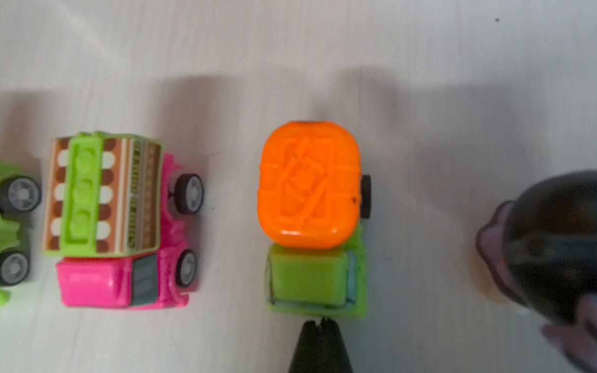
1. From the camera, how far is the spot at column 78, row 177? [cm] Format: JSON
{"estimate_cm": 8.8}
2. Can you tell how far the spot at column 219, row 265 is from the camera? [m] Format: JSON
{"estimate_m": 0.115}
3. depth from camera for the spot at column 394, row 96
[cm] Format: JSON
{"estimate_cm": 11.1}
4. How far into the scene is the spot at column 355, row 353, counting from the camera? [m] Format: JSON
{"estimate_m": 0.104}
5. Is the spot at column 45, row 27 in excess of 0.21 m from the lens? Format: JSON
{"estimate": false}
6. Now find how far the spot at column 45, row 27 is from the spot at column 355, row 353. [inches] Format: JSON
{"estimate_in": 6.9}
